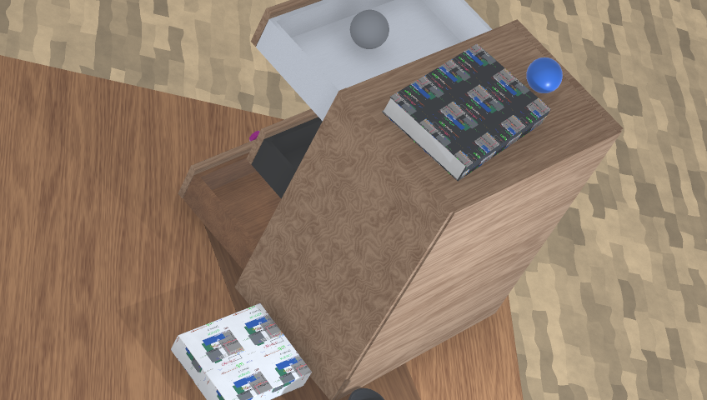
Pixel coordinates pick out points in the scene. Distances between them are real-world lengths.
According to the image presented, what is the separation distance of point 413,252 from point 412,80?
0.273m

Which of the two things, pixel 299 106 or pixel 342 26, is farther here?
pixel 299 106

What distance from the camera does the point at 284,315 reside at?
3105 mm

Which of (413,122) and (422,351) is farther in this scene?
(422,351)

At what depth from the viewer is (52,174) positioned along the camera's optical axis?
3188mm

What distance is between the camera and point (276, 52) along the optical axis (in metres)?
2.951

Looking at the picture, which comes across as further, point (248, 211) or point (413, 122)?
point (248, 211)

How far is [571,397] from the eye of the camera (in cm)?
454.4

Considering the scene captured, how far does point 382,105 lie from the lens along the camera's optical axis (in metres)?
2.857

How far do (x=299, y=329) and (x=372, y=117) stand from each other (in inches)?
17.19

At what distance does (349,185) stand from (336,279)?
0.175m

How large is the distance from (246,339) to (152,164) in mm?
406

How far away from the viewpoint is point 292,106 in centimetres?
484.2

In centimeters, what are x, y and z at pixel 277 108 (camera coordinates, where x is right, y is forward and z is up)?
(-19.2, 481.5, 23.0)

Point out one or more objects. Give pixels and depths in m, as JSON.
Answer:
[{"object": "book", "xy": [466, 111], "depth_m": 2.867}]

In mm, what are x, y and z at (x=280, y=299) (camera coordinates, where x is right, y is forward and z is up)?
(-118, 3099, -162)

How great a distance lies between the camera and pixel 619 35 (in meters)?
5.554

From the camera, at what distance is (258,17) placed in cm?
501.4
